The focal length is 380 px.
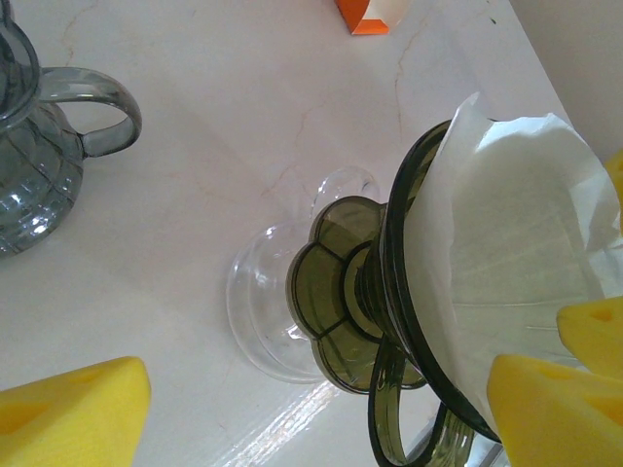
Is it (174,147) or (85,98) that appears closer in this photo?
(85,98)

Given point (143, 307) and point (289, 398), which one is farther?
point (289, 398)

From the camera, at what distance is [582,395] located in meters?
0.069

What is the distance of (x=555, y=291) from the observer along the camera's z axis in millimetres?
149

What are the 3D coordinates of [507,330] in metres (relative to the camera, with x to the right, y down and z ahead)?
(0.078, 0.039, 0.152)

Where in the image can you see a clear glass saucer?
(255, 322)

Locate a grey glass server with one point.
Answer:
(29, 146)

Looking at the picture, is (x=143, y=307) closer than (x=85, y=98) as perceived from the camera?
No

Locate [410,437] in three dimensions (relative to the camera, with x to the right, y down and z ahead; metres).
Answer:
(0.075, 0.156, 0.290)

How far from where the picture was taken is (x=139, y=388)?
0.090m

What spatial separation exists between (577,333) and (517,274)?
4.9 centimetres

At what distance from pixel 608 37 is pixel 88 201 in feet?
2.128

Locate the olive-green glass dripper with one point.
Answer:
(343,292)

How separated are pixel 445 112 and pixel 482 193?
0.959ft

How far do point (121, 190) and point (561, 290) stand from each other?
0.775 feet

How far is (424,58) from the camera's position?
1.331 feet

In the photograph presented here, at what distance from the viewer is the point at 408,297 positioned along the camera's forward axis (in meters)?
0.101

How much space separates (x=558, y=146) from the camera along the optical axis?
0.445 feet

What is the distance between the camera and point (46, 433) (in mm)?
61

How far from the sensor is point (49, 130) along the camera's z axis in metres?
0.174
